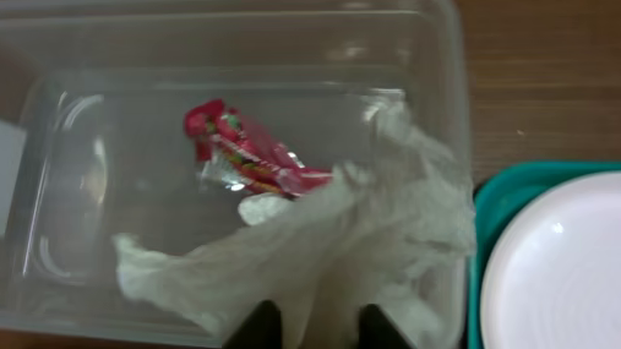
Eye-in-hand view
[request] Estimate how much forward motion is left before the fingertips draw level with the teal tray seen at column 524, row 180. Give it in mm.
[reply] 170 millimeters
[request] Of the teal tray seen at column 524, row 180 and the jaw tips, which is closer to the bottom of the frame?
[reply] the jaw tips
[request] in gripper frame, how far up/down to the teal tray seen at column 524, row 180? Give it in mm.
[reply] down by 46 millimeters
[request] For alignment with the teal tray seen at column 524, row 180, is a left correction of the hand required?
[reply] no
